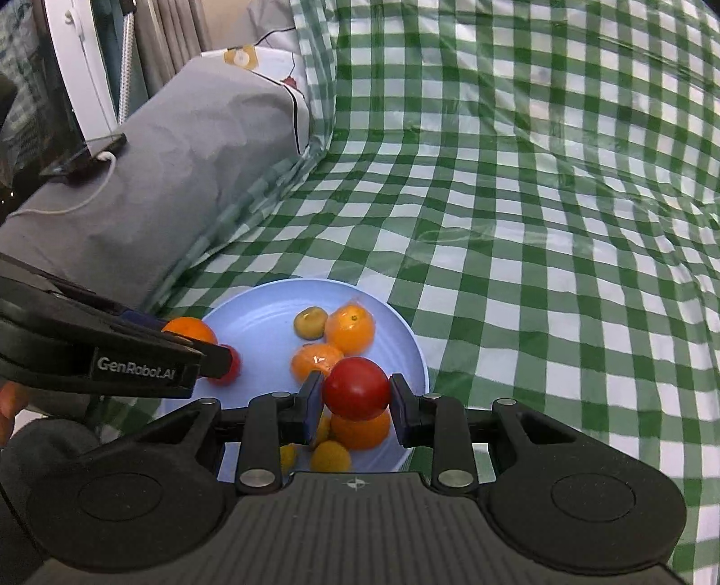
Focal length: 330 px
The Euclidean distance from the plate at (252,324) to the spot at (501,86) measures 19.1 inches.
Measured from the camera, the plate at (252,324) is 11.0 inches away.
Comparing the spot at (501,86) with the spot at (357,86), the object at greater depth is the spot at (357,86).
